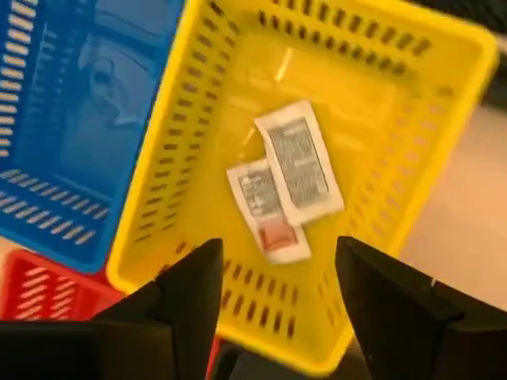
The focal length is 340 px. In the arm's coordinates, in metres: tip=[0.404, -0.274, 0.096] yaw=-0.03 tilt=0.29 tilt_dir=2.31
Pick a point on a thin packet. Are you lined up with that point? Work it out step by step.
Thin packet: at (311, 198)
Spot straight below the gripper: (293, 206)
Gap right in the image ≈ 0.009 m
Gap up in the image ≈ 0.003 m
Image right, in the arm's axes = (cos(yaw), sin(yaw)) = (cos(-0.03), sin(-0.03)) = (1.000, -0.030)
Image up, in the arm's axes = (-sin(yaw), cos(yaw)) = (0.030, 1.000)
Move = gap right × image right + gap up × image up = 0.009 × (1.000, -0.030) + 0.003 × (0.030, 1.000) = (0.009, 0.003) m
Goal = tip + move = (0.404, -0.274) + (0.009, 0.003) = (0.413, -0.271) m
Length of the move = √(0.009² + 0.003²) = 0.009 m
Lined up (within 0.02 m)? 0.009 < 0.02, so yes
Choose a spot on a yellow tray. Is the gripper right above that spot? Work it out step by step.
Yellow tray: at (388, 63)
Spot straight below the gripper: (293, 206)
Gap right in the image ≈ 0.043 m
Gap up in the image ≈ 0.069 m
Image right, in the arm's axes = (cos(yaw), sin(yaw)) = (cos(-0.03), sin(-0.03)) = (1.000, -0.030)
Image up, in the arm's axes = (-sin(yaw), cos(yaw)) = (0.030, 1.000)
Move = gap right × image right + gap up × image up = 0.043 × (1.000, -0.030) + 0.069 × (0.030, 1.000) = (0.045, 0.068) m
Goal = tip + move = (0.404, -0.274) + (0.045, 0.068) = (0.449, -0.206) m
Length of the move = √(0.045² + 0.068²) = 0.082 m
Lined up (within 0.02 m)? 0.082 ≥ 0.02, so no
